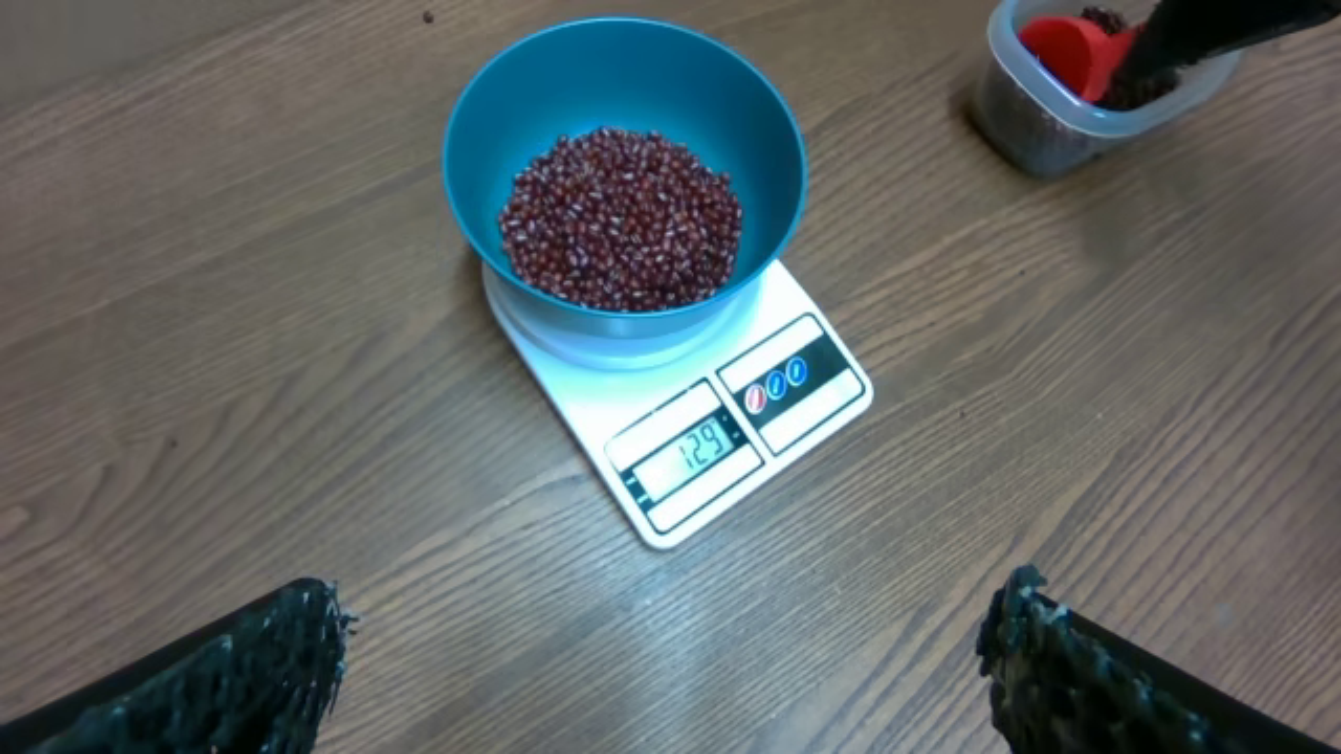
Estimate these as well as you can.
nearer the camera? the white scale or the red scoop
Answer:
The white scale.
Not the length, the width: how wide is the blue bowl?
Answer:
0.161m.
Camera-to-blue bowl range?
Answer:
0.360m.
